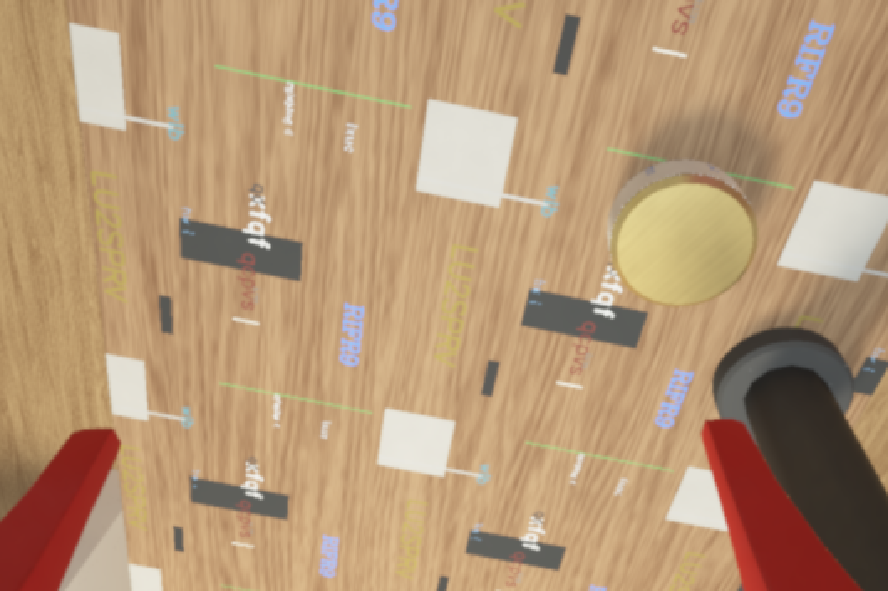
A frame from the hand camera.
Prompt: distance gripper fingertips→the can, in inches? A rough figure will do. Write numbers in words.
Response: thirteen inches

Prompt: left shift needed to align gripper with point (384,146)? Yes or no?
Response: yes

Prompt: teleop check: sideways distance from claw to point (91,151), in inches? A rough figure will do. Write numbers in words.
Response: nine inches left

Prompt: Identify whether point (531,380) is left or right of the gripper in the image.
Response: right

